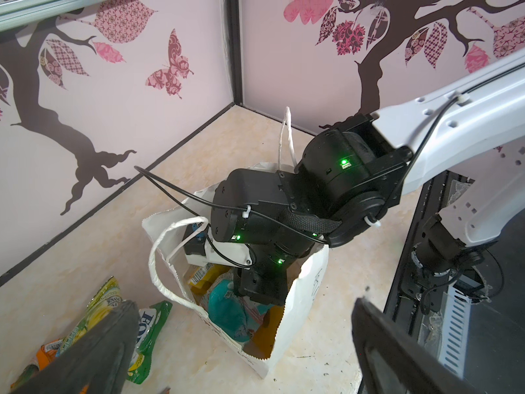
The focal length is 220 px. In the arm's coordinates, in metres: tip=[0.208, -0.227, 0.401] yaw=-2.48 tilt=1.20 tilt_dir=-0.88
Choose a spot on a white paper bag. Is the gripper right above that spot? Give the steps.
White paper bag: pixel (305, 286)
Where the gripper would land: (257, 378)
Error right in the picture: about 0.064 m
Error up in the picture: about 0.064 m
Picture right, in the arm's axes = (cos(yaw), sin(yaw)) = (cos(-2.48), sin(-2.48)) = (-0.789, -0.614)
Picture up, in the arm's axes = (-sin(yaw), cos(yaw)) = (0.614, -0.789)
Move = error right * picture right + error up * picture up = 0.064 * (-0.789, -0.614) + 0.064 * (0.614, -0.789) = (-0.011, -0.090) m
Target = tip + move = (0.208, -0.227) + (-0.011, -0.090) = (0.197, -0.317) m
Length of the move = sqrt((-0.011)^2 + (-0.090)^2) = 0.091 m
Lined up (within 0.02 m)? 0.091 >= 0.02, so no
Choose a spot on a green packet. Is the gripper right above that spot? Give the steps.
Green packet: pixel (154, 315)
Where the gripper would land: (257, 378)
Error right in the picture: about -0.191 m
Error up in the picture: about 0.089 m
Picture right, in the arm's axes = (cos(yaw), sin(yaw)) = (cos(-2.48), sin(-2.48)) = (-0.789, -0.614)
Picture up, in the arm's axes = (-sin(yaw), cos(yaw)) = (0.614, -0.789)
Move = error right * picture right + error up * picture up = -0.191 * (-0.789, -0.614) + 0.089 * (0.614, -0.789) = (0.205, 0.047) m
Target = tip + move = (0.208, -0.227) + (0.205, 0.047) = (0.413, -0.180) m
Length of the move = sqrt(0.205^2 + 0.047^2) = 0.210 m
Lined up (within 0.02 m)? 0.210 >= 0.02, so no
